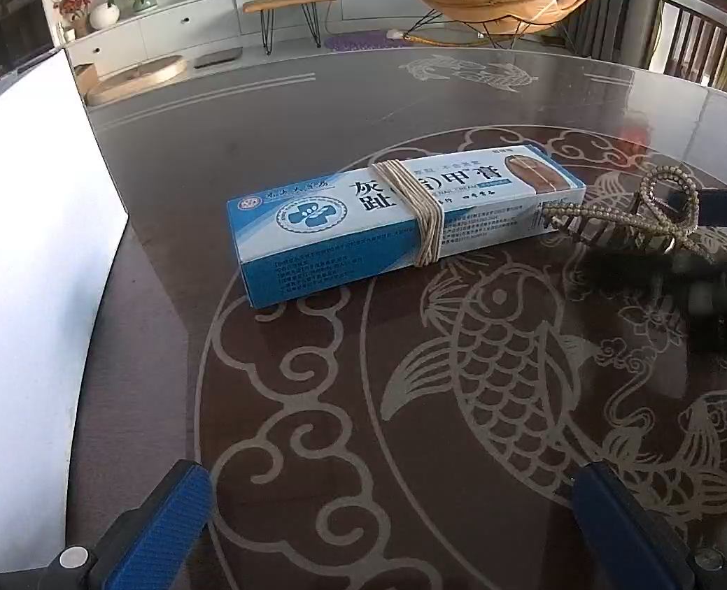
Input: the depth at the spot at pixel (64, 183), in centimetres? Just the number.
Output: 14
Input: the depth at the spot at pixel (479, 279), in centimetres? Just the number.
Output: 16
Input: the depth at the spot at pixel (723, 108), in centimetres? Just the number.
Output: 35
